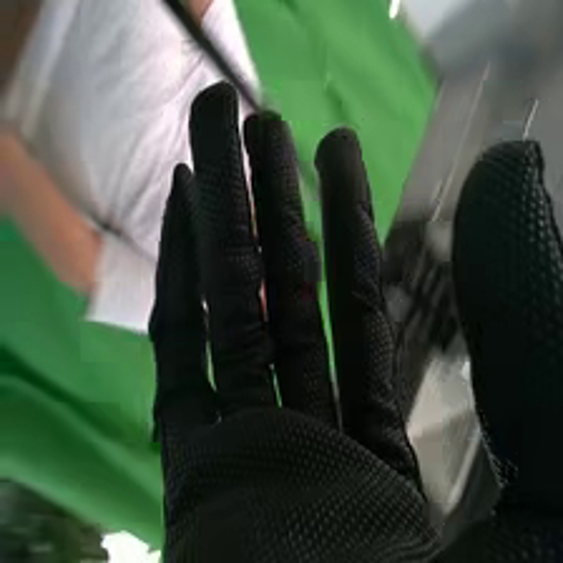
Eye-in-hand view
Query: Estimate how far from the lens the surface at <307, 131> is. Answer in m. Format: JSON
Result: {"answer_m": 1.299}
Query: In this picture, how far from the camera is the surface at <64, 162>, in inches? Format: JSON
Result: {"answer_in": 22.5}
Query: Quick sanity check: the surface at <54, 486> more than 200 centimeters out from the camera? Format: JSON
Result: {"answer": false}
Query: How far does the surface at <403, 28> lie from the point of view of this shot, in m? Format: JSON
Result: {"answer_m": 1.436}
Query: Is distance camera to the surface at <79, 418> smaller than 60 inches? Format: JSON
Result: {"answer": true}
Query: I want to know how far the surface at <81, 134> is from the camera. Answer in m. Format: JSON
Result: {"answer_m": 0.574}
